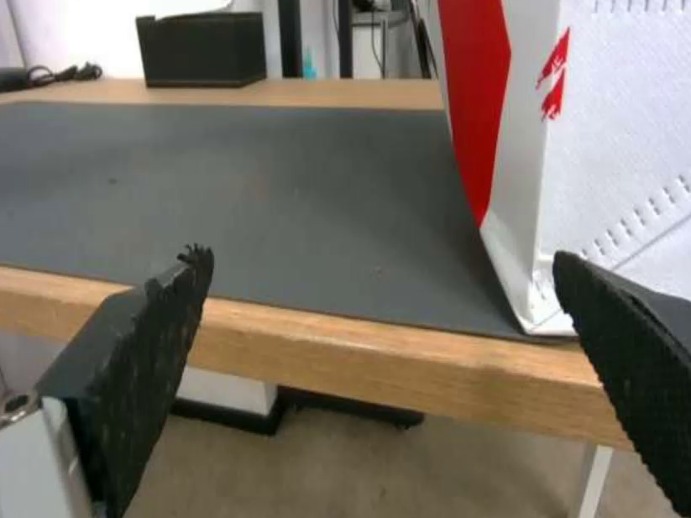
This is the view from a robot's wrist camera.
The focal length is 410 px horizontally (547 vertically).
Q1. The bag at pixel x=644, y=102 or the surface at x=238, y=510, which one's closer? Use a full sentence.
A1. Of the surface at x=238, y=510 and the bag at pixel x=644, y=102, the lower depth value goes to the bag at pixel x=644, y=102.

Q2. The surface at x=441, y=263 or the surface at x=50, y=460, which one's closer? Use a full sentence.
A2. Of the surface at x=50, y=460 and the surface at x=441, y=263, the lower depth value goes to the surface at x=50, y=460.

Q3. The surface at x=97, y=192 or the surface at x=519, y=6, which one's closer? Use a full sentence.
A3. Of the surface at x=519, y=6 and the surface at x=97, y=192, the lower depth value goes to the surface at x=519, y=6.

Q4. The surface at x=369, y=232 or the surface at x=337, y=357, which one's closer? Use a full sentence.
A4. Of the surface at x=337, y=357 and the surface at x=369, y=232, the lower depth value goes to the surface at x=337, y=357.

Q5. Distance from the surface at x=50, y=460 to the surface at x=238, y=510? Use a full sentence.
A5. From the surface at x=238, y=510 to the surface at x=50, y=460 it is 1101 mm.

